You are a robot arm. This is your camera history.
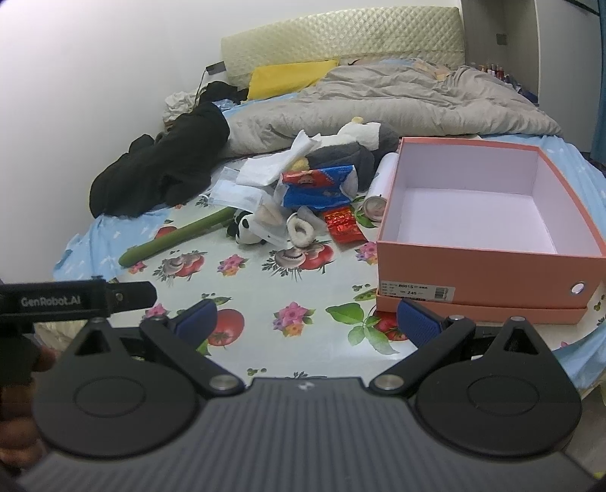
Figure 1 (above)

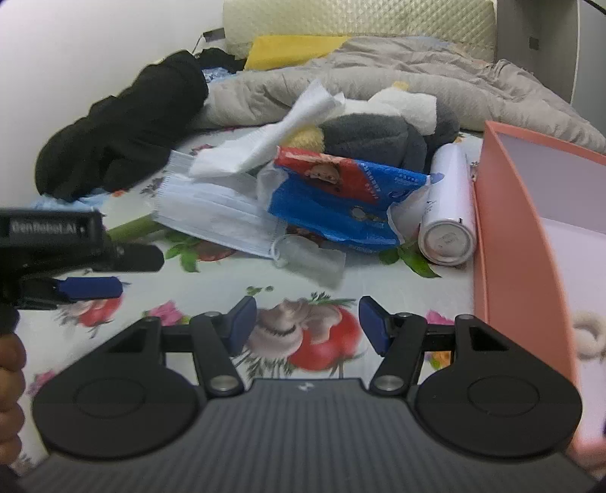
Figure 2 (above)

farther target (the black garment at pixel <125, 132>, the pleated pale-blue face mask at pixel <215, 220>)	black garment
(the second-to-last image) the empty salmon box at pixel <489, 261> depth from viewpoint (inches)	9.7
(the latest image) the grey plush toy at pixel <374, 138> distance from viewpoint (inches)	11.0
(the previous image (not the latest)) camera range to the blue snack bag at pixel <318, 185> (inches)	20.4
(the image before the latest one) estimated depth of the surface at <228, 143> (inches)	35.4
